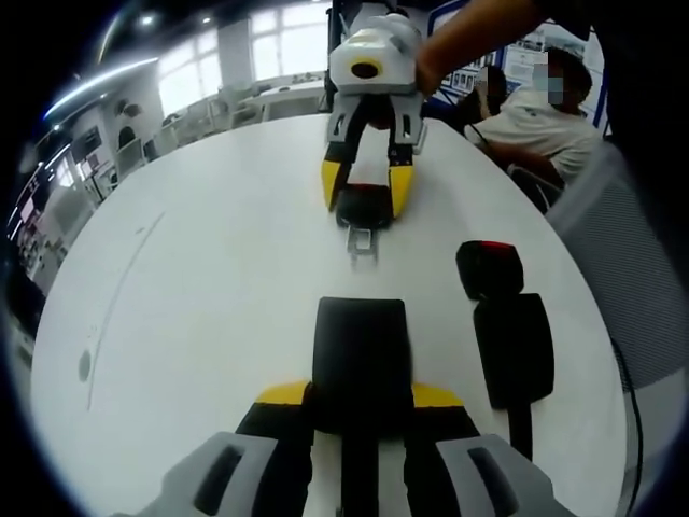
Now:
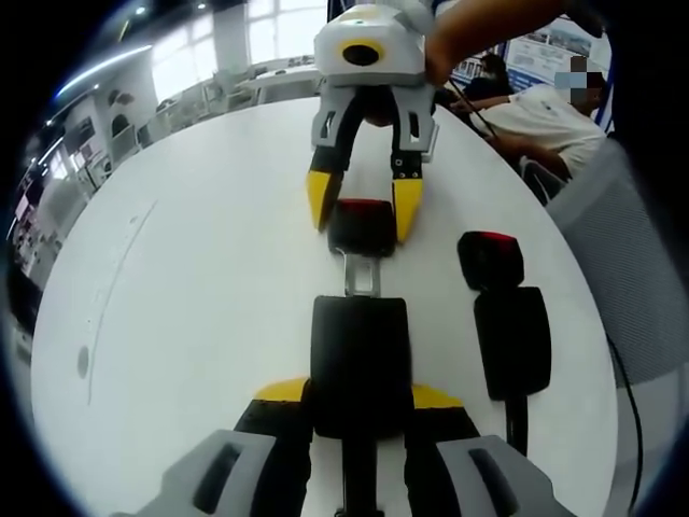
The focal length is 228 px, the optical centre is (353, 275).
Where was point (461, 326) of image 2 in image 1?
[461, 334]
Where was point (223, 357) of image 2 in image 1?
[226, 362]
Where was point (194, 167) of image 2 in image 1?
[200, 180]
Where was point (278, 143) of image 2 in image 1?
[282, 159]
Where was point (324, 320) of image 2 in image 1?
[327, 323]
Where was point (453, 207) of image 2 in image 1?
[453, 219]
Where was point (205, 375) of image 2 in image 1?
[208, 380]
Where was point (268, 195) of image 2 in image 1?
[273, 209]
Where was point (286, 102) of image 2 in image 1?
[291, 119]
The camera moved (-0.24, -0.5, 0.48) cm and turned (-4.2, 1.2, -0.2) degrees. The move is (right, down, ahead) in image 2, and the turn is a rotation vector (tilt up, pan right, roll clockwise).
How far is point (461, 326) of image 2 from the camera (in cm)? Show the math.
Same point in image 1: (461, 334)
Lens distortion: too large to triangulate
Estimated depth ~ 14.8 cm
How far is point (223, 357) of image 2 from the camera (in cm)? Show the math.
Same point in image 1: (226, 362)
Lens distortion: too large to triangulate
Estimated depth ~ 13.3 cm
